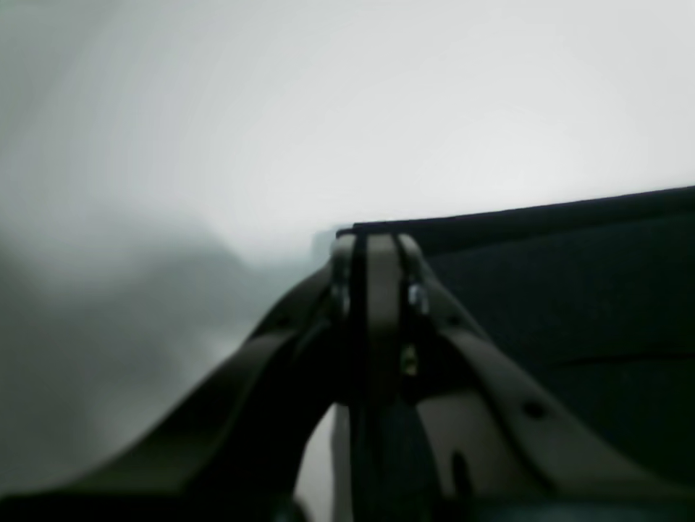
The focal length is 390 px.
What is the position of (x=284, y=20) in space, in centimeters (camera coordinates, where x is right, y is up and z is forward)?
(-3.8, 14.4, 24.0)

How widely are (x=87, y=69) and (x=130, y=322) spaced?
0.551 ft

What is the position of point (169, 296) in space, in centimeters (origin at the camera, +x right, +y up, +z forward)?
(-10.5, -2.1, 23.8)

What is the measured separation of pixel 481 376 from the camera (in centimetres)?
6.8

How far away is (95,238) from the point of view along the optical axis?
9.92 inches

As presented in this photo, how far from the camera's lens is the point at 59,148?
26.4 centimetres

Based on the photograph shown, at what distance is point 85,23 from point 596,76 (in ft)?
1.04

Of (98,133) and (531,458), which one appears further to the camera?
(98,133)

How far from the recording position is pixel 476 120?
0.21 m

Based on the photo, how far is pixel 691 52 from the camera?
0.628 ft

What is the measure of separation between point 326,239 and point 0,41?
27.6 centimetres

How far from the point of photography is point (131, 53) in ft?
0.85

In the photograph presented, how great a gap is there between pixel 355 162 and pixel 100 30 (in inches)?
7.76

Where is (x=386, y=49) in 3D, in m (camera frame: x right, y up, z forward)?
(0.022, 0.121, 0.225)

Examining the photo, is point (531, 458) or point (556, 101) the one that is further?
point (556, 101)

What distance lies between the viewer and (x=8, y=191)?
26.9cm

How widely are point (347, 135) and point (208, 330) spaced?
0.450 ft

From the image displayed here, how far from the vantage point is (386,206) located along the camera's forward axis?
0.22 m

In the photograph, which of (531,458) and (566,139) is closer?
(531,458)

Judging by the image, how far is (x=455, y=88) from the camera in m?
0.21

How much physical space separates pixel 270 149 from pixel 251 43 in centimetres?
6.9
